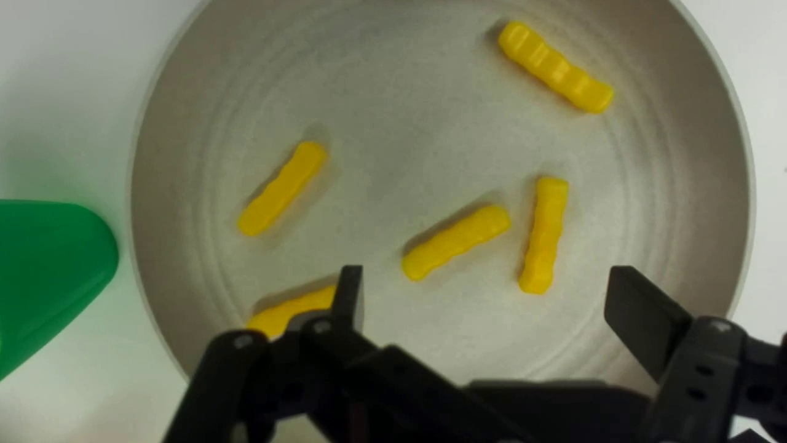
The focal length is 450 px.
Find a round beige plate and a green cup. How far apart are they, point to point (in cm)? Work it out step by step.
Round beige plate: pixel (381, 77), depth ~ 19.9 cm
Green cup: pixel (58, 248), depth ~ 19.0 cm
Offset across the image ~ 15.4 cm
Depth offset = 19.9 - 19.0 = 0.9 cm
Straight-line distance = sqrt(offset across the image**2 + depth offset**2) = sqrt(15.4**2 + 0.9**2) = 15.4 cm
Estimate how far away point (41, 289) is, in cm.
17.4
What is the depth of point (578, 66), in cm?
19.0
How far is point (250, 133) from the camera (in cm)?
20.7
